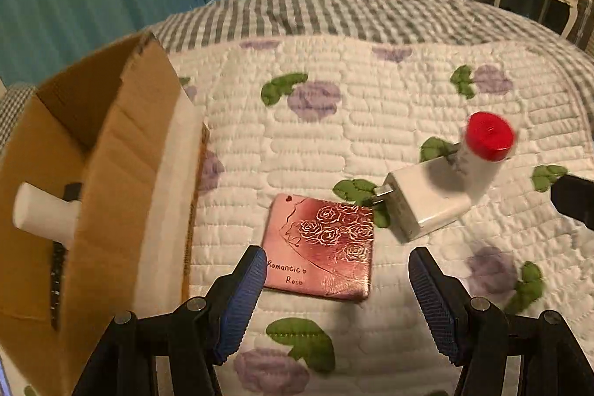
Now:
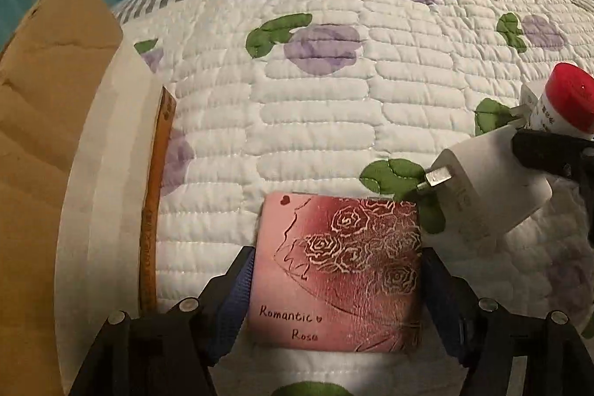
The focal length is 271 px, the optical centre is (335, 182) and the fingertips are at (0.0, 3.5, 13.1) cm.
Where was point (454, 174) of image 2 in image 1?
[394, 189]
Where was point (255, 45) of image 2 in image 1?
[267, 96]
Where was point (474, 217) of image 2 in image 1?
[408, 219]
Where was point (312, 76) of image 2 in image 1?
[306, 122]
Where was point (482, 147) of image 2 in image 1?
[416, 172]
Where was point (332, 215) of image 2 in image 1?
[317, 210]
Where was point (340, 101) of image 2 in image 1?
[323, 140]
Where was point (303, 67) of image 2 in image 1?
[299, 115]
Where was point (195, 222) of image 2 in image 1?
[223, 212]
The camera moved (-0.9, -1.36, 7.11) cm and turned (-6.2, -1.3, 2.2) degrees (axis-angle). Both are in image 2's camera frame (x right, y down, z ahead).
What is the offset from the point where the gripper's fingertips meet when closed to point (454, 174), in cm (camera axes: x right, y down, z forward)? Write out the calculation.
Match in image 1: (394, 189)
Lens distortion: too large to triangulate
Estimated depth ≈ 11.7 cm
Right of the camera ≈ 5.5 cm
Down from the camera ≈ -0.3 cm
From the fingertips = (right, down, depth) - fingertips = (5.5, -0.3, 11.7) - (0.0, 3.5, 13.1) = (5.5, -3.8, -1.4) cm
Is that point where the fingertips would close? no
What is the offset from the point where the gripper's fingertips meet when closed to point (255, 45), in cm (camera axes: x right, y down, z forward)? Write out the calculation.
Match in image 1: (267, 96)
Lens distortion: too large to triangulate
Estimated depth ≈ 14.9 cm
Right of the camera ≈ -5.1 cm
Down from the camera ≈ -8.6 cm
From the fingertips = (right, down, depth) - fingertips = (-5.1, -8.6, 14.9) - (0.0, 3.5, 13.1) = (-5.1, -12.1, 1.8) cm
Is that point where the fingertips would close? no
